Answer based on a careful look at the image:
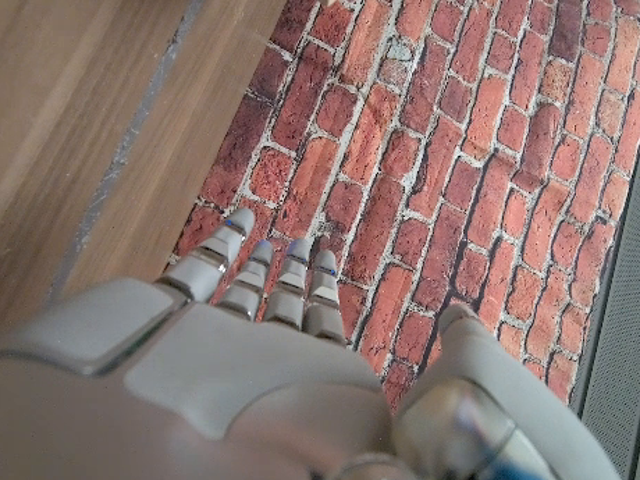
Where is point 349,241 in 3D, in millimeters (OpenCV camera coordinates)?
(54, 2, 554)

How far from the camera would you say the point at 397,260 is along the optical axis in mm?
563

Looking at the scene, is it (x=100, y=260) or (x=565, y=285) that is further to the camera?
(x=565, y=285)

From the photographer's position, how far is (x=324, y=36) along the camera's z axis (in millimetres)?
562

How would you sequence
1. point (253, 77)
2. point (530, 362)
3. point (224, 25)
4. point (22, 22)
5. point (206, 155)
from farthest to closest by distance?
point (530, 362)
point (253, 77)
point (206, 155)
point (224, 25)
point (22, 22)

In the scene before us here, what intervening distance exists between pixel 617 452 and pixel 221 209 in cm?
148.8

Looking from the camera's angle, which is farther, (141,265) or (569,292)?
(569,292)

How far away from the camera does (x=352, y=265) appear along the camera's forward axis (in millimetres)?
551

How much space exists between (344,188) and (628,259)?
1402 millimetres

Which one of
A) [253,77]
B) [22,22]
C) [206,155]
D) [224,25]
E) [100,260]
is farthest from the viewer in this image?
[253,77]

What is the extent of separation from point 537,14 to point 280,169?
0.66 m

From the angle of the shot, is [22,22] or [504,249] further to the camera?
[504,249]

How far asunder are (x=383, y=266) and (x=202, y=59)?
0.40m

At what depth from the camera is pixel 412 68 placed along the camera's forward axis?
59.5 cm

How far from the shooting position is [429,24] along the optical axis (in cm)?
61.3

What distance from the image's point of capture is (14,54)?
13.4cm

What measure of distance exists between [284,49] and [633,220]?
1581mm

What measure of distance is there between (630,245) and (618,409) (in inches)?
23.86

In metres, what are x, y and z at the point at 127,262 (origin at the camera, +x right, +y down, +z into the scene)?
(-0.203, 0.022, 0.329)

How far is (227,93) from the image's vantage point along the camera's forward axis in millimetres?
435

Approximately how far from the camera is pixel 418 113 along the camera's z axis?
1.928ft

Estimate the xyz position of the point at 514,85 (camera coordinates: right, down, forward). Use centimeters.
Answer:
(40.3, -29.6, 64.1)

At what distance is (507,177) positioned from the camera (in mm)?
618
